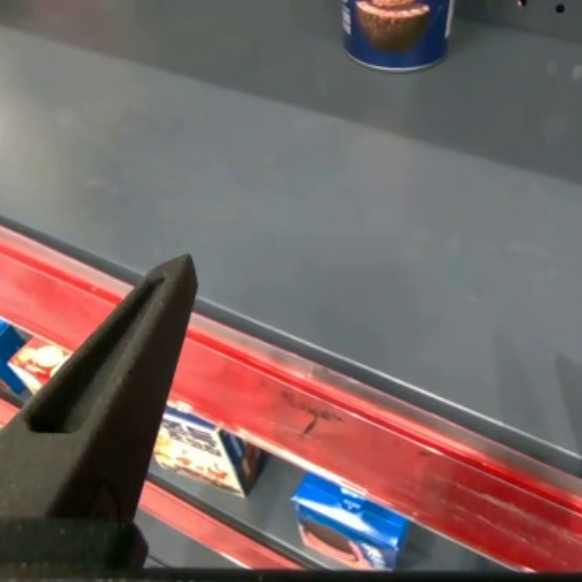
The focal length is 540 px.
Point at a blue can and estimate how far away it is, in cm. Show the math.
Location: (396, 29)
Edges: (345, 35), (448, 35)
Size in the image = 448 - 345 = 103 px
Real size ≈ 5.6 cm
Distance = focal length · real size / size in the image = 540 · 5.6 / 103 = 29.4 cm
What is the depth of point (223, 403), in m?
0.199
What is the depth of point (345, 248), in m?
0.212
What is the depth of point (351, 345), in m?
0.183
